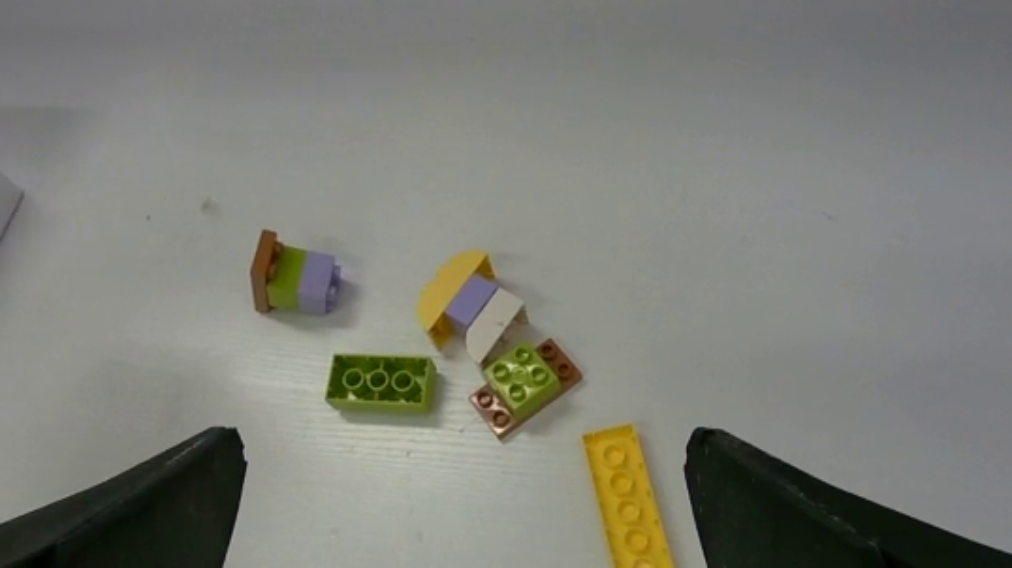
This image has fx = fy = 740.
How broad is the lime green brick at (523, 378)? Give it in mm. 31 mm
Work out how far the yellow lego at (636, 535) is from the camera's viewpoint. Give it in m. 0.401 m
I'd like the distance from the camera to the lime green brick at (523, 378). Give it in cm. 42.7 cm
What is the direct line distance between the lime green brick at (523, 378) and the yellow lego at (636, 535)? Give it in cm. 10.5 cm
